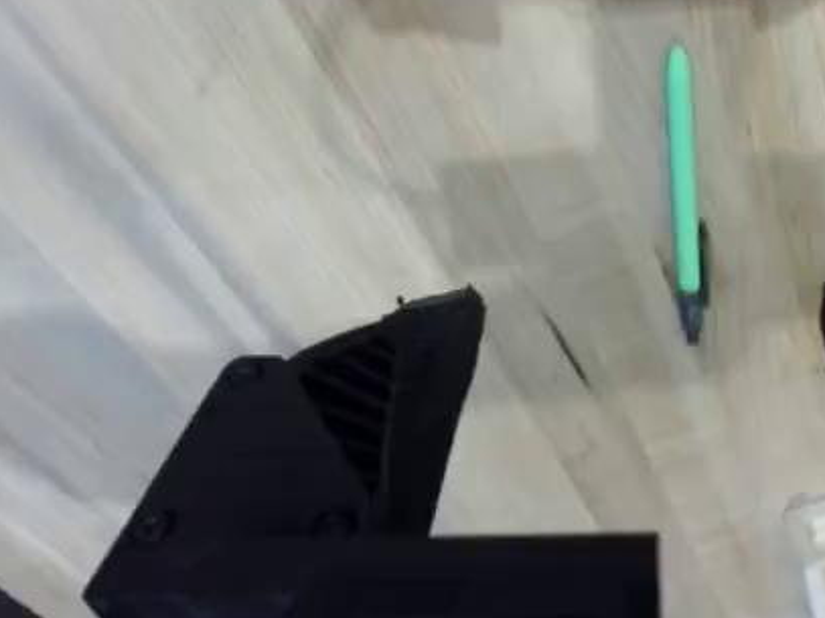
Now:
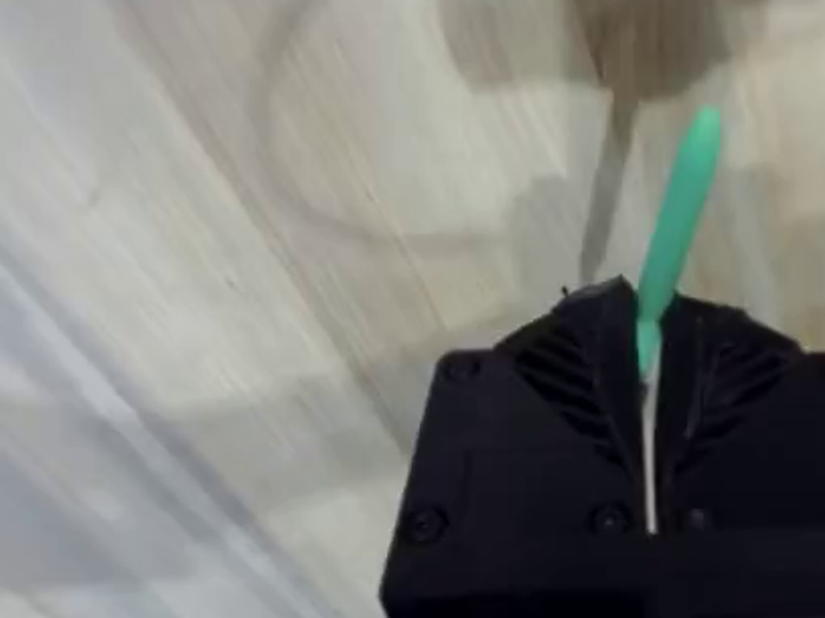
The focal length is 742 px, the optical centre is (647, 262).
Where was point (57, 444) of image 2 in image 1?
[173, 335]
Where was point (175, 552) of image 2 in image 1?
hidden
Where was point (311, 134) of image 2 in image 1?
[400, 19]
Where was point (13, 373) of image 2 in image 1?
[134, 265]
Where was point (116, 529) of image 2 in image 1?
hidden
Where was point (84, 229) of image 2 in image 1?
[195, 120]
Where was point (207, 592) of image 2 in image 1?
hidden
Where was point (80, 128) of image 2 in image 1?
[191, 18]
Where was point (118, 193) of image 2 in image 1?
[226, 83]
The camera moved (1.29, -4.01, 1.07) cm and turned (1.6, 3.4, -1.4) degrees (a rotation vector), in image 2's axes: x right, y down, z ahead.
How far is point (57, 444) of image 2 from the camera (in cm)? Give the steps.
In image 1: (173, 335)
Lens distortion: small
Without the rotation = (173, 335) rotated by (-1.6, -3.4, 1.4) degrees = (105, 347)
Parallax in y = 347 - 444 = -97 px
Pixels from centre = 347 - 262 = 85 px
Depth = (focal length * move down - pixels from centre * move ahead) / parallax = (742 * (-4.01) - 85 * 1.07) / (-97) = (-2975.42 - 90.95) / (-97) = -3066.37 / (-97) = 31.6 cm
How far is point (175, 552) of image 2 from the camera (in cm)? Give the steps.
In image 1: hidden, so can't triangulate
Depth: about 35.2 cm
